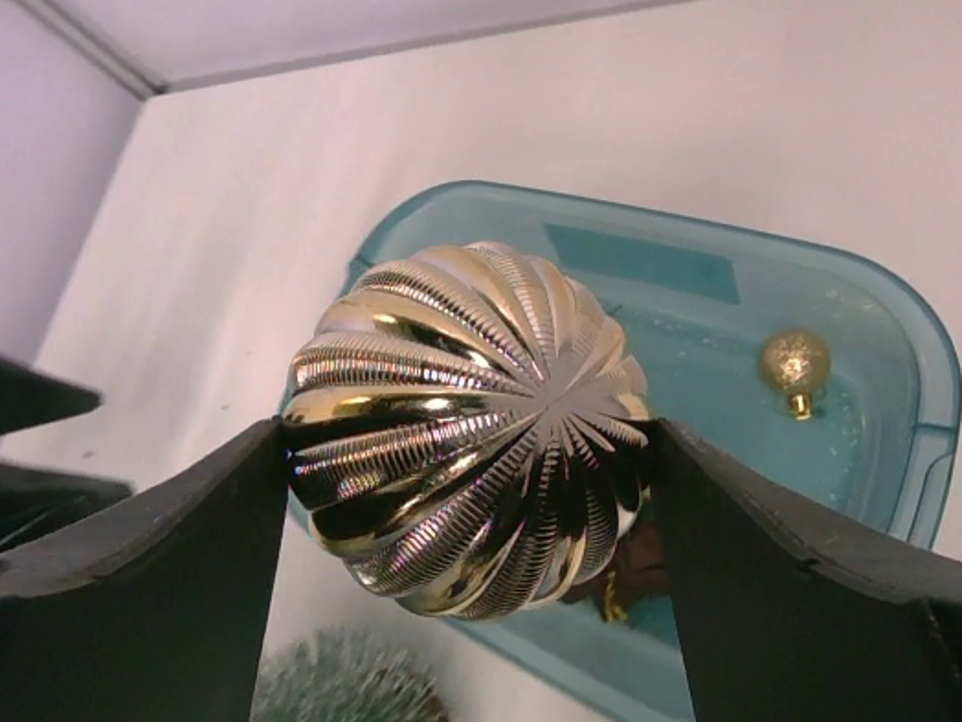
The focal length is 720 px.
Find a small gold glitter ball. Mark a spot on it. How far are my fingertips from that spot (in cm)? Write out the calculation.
Where the fingertips would meet: pixel (470, 435), depth ≈ 14.9 cm
Small gold glitter ball: pixel (794, 362), depth ≈ 39.3 cm
Ahead = object depth - fingertip depth = 39.3 - 14.9 = 24.4 cm
Right of the fingertips ≈ 17.6 cm
Down from the fingertips ≈ -1.2 cm
Distance = sqrt(ahead^2 + right^2 + down^2) = sqrt(24.4^2 + 17.6^2 + (-1.2)^2) = 30.1 cm
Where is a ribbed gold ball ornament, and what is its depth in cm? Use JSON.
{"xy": [469, 425], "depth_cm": 12.4}
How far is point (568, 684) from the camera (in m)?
0.338
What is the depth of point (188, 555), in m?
0.094
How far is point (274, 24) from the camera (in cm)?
73.5
